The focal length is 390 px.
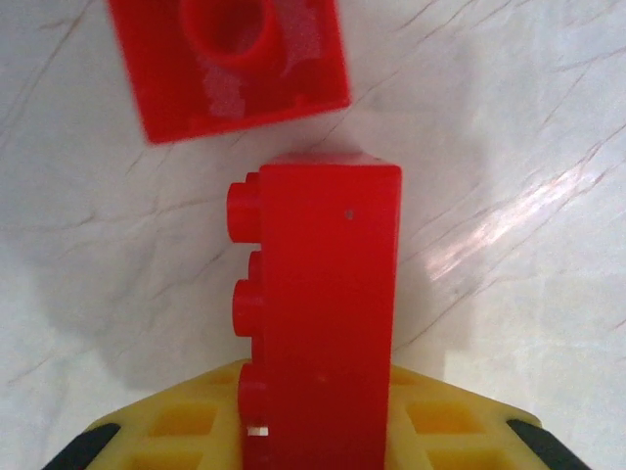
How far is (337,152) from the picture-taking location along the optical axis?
81 millimetres

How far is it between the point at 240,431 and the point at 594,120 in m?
0.091

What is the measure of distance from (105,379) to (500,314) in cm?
9.9

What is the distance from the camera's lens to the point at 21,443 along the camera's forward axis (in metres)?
0.103

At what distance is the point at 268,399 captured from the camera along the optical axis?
0.204ft

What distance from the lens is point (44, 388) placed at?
0.321 ft

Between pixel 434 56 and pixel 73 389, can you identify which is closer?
pixel 434 56

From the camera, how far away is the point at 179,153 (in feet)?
0.266

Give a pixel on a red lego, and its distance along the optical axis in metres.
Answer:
(323, 313), 0.058 metres

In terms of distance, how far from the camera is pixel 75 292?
9.0cm

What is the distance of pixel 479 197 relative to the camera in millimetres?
83

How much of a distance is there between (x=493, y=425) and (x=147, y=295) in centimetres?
7.5

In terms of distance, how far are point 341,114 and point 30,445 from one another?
0.118 meters

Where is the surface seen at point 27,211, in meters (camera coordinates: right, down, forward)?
(-0.063, -0.006, 0.085)

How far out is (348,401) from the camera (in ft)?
0.201

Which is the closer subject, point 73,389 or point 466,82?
point 466,82

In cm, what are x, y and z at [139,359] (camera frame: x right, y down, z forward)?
(-4.2, 3.1, 9.5)
